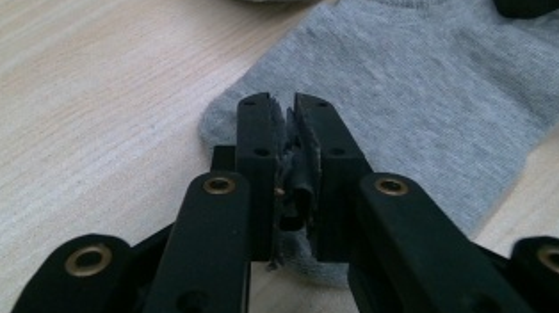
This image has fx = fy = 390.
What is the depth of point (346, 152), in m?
0.076
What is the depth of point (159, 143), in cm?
11.8
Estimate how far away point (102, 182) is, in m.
0.111
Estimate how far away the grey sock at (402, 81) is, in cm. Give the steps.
True size ≈ 8.2 cm
Edge pixels: (321, 7), (512, 181)
Apparent size = √((512 - 321)² + (181 - 7)²) = 258 px
Distance = focal length · true size / apparent size = 390 · 8.2 / 258 = 12.4 cm
